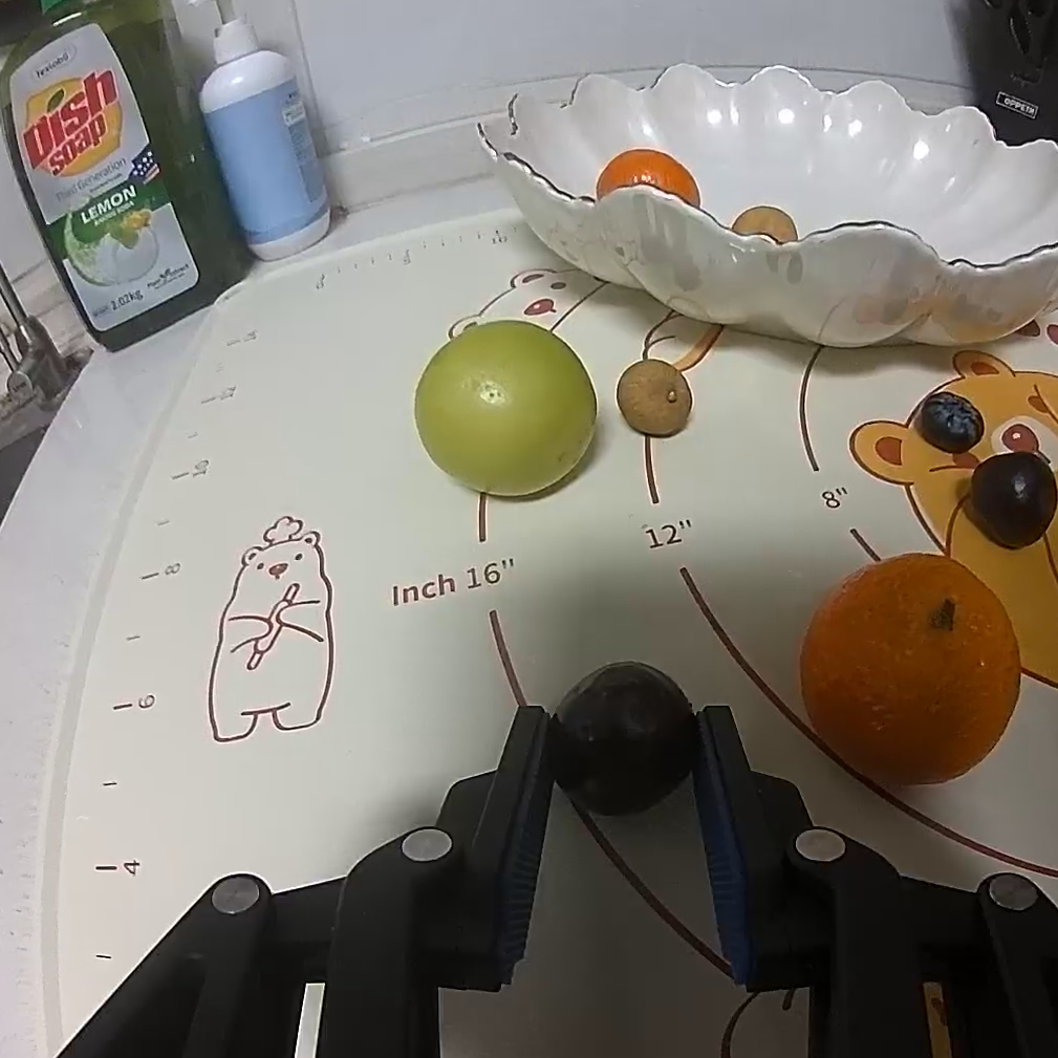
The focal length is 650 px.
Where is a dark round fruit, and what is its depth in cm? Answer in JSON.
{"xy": [625, 738], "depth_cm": 10.7}
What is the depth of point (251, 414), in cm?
22.4
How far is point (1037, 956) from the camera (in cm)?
5.0
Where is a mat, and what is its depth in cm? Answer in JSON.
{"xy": [211, 479], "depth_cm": 20.2}
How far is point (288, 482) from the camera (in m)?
0.196
